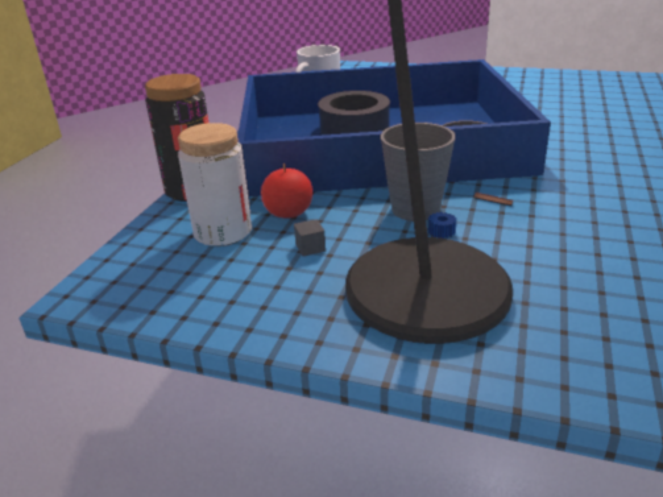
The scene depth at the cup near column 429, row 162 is 67 cm.
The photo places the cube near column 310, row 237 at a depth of 66 cm.
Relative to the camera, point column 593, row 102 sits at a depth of 103 cm.
